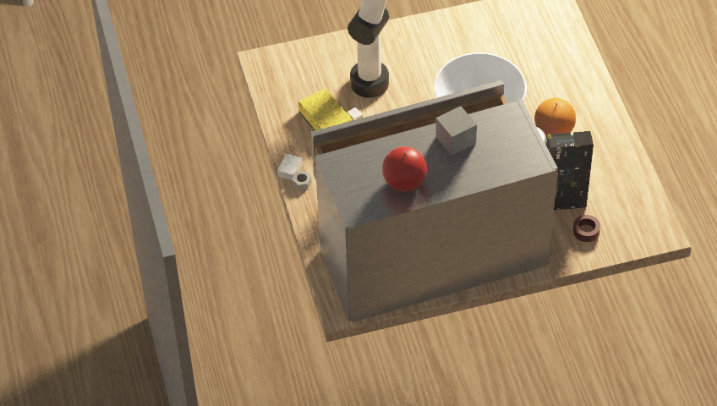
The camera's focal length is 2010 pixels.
1. How far is the point at (499, 169) to the cube near (456, 130)?
It's about 0.10 metres.
2. Distance of the cube near (456, 130) from the lens?
3.47 metres.
3. Distance from the nut near (299, 177) to the sponge near (322, 111)?
About 0.15 metres, straight-line.
4. quick check: the nut near (299, 177) or the point at (457, 360) closer to cam?
It looks like the nut near (299, 177) is nearer.
5. I need the actual distance from the box near (571, 167) to the point at (332, 119), not the on-screen one.
Roughly 0.49 metres in a straight line.
